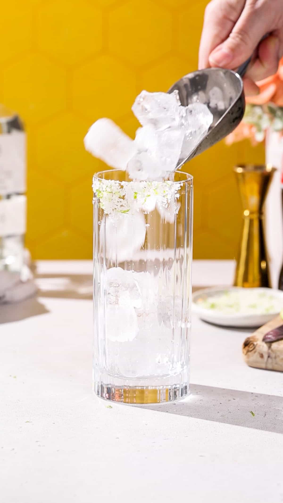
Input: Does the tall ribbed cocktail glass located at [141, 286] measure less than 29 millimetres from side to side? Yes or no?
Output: No.
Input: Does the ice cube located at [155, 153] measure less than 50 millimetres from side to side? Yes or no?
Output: Yes.
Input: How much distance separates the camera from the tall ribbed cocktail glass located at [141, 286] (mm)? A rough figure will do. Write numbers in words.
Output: Six hundred sixty-three millimetres.
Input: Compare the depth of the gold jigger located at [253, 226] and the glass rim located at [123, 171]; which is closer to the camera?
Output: The glass rim.
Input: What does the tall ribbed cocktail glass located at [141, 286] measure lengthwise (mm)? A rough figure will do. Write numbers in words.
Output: One hundred fifty millimetres.
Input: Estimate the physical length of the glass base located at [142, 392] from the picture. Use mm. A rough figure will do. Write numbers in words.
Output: Sixty-five millimetres.
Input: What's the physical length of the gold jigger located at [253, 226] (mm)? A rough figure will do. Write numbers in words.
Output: One hundred twenty millimetres.
